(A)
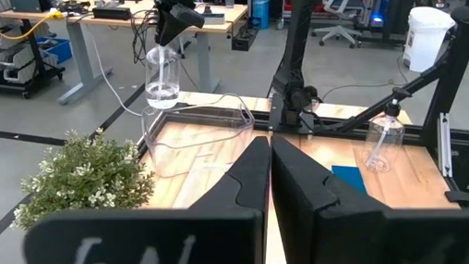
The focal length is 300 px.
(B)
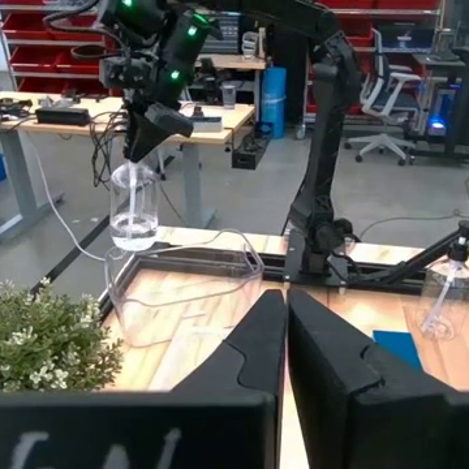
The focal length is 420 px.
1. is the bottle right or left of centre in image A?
left
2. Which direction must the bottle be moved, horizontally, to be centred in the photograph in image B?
right
